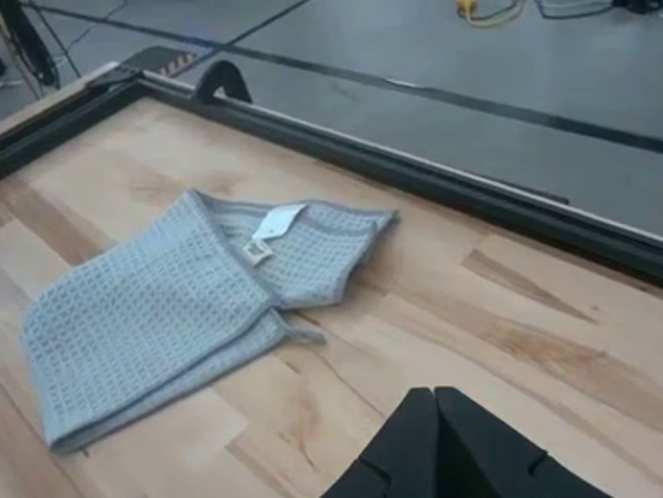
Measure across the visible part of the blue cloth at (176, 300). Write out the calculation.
Real size ≈ 29.4 cm
Endpoints: (30, 363), (390, 210)
Apparent size = √((390 - 30)² + (363 - 210)²) = 391 px
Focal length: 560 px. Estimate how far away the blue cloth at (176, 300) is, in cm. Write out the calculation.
Distance = focal length · real size / apparent size = 560 · 29.4 / 391 = 42.1 cm
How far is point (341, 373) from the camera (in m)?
0.359
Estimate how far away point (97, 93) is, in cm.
73.6
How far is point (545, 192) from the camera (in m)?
1.793
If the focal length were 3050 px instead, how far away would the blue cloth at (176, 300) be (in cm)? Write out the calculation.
Distance = focal length · real size / apparent size = 3050 · 29.4 / 391 = 229.3 cm
